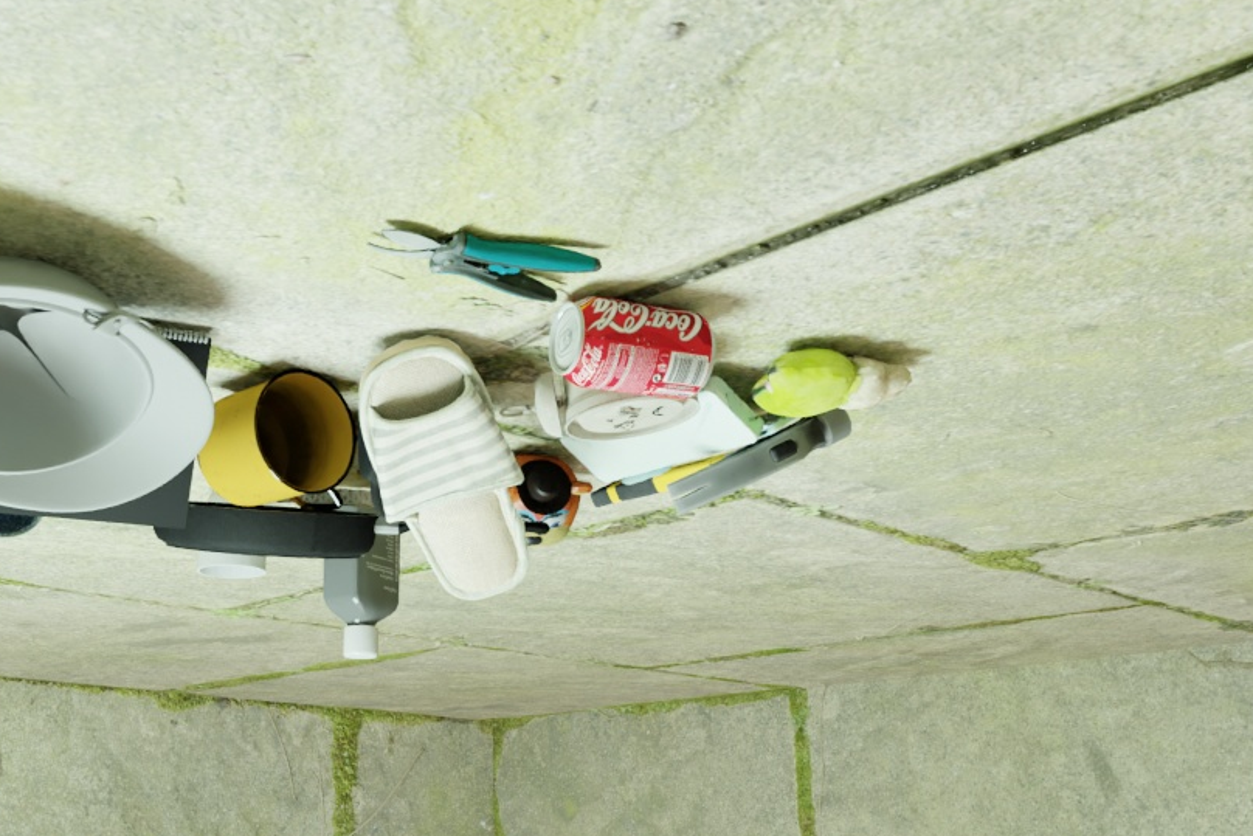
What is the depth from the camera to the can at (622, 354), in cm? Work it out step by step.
Edges: (549, 335), (712, 356)
Actual span across the line of sight ≈ 11.6 cm
Span in pixels = √((712 - 549)² + (356 - 335)²) = 164 px
Focal length ≈ 1420 px
Distance = focal length × actual span / span in pixels = 1420 × 11.6 / 164 = 100.4 cm
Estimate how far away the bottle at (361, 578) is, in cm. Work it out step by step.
Edges: (363, 514), (363, 660)
Actual span across the line of sight ≈ 15.4 cm
Span in pixels = 660 - 514 = 146 px
Distance = focal length × actual span / span in pixels = 1420 × 15.4 / 146 = 149.8 cm
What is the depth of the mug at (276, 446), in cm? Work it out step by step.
Edges: (198, 456), (354, 456)
Actual span across the line of sight ≈ 12.9 cm
Span in pixels = 354 - 198 = 156 px
Distance = focal length × actual span / span in pixels = 1420 × 12.9 / 156 = 117.4 cm
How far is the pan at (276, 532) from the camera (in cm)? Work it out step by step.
Edges: (156, 527), (374, 539)
Actual span across the line of sight ≈ 19.6 cm
Span in pixels = √((374 - 156)² + (539 - 527)²) = 218 px
Distance = focal length × actual span / span in pixels = 1420 × 19.6 / 218 = 127.7 cm
